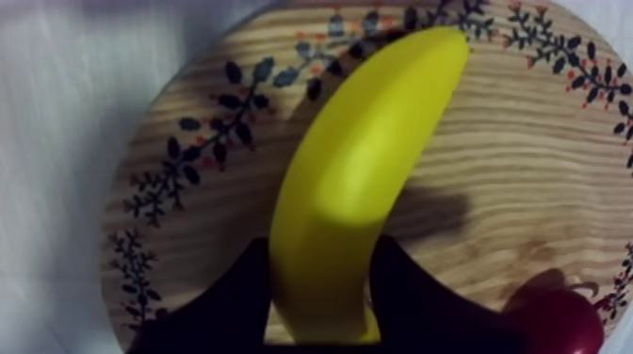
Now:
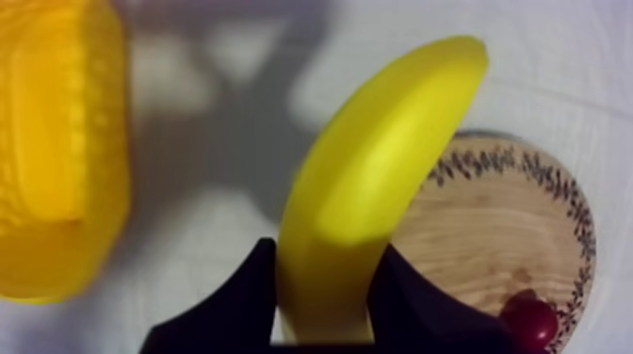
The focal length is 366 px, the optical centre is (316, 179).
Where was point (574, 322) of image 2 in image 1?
[623, 303]
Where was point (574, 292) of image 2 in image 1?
[626, 261]
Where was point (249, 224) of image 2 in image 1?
[39, 223]
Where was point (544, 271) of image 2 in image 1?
[577, 235]
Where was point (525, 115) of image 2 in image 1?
out of view
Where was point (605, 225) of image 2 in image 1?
out of view
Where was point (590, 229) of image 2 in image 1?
out of view
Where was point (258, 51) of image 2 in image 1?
out of view
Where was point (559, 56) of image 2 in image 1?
out of view
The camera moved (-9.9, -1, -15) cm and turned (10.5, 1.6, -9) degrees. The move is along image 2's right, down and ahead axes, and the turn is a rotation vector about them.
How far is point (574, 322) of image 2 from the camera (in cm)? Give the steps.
Match in image 1: (623, 303)
Lens distortion: too large to triangulate
Depth ≈ 31.0 cm
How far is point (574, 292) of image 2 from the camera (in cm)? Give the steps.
Match in image 1: (626, 261)
Lens distortion: too large to triangulate
Depth ≈ 30.4 cm
